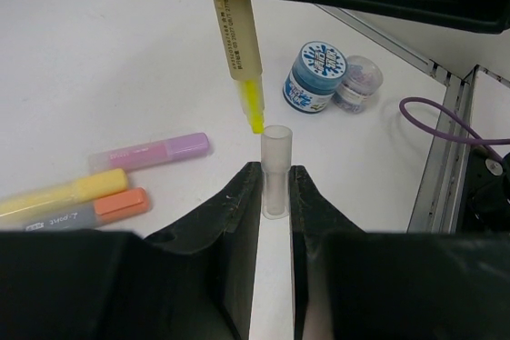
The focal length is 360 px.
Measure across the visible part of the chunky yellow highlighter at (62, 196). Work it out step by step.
Physical size ≈ 2.0 cm
Edge pixels: (59, 185), (65, 206)
Size in pixels = sqrt((65 - 59)^2 + (206 - 185)^2) = 22 px
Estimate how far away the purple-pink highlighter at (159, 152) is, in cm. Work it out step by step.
Physical size ≈ 11.6 cm
Edge pixels: (89, 167), (208, 142)
Size in pixels = sqrt((208 - 89)^2 + (167 - 142)^2) = 122 px
Distance from the camera = focal length * physical size / size in pixels = 360 * 11.6 / 122 = 34.2 cm
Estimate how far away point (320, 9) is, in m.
0.607
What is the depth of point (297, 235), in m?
0.077
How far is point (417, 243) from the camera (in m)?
0.034
